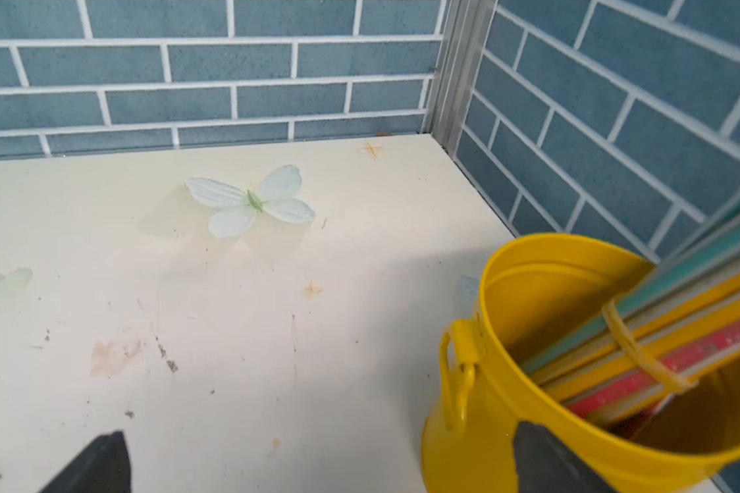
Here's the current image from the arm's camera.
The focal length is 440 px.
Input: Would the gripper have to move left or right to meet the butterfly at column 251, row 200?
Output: Left.
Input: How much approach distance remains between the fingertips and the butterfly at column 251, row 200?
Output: 28.9cm.
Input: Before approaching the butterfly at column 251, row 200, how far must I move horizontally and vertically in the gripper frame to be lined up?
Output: Left: 5.2cm, then down: 9.7cm.
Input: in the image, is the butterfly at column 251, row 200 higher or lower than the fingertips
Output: Higher.
